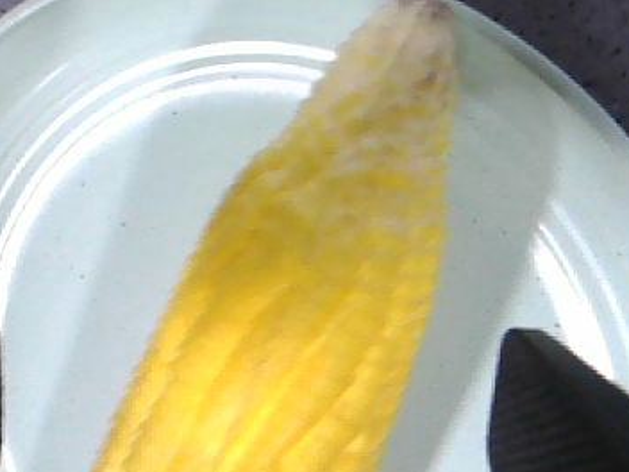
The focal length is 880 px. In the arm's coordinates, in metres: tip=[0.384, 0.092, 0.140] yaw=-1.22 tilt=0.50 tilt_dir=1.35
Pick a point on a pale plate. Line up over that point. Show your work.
Pale plate: pixel (58, 172)
Going straight down, the gripper lands at: (278, 377)
Error right in the image: about -0.079 m
Error up in the image: about 0.020 m
Image right, in the arm's axes = (cos(yaw), sin(yaw)) = (cos(-1.22), sin(-1.22)) = (0.344, -0.939)
Image up, in the arm's axes = (-sin(yaw), cos(yaw)) = (0.939, 0.344)
Move = error right * image right + error up * image up = -0.079 * (0.344, -0.939) + 0.020 * (0.939, 0.344) = (-0.008, 0.081) m
Goal = tip + move = (0.384, 0.092) + (-0.008, 0.081) = (0.376, 0.173) m
Distance to move = sqrt((-0.008)^2 + 0.081^2) = 0.081 m
Already lined up (within 0.02 m)? 0.081 >= 0.02, so no
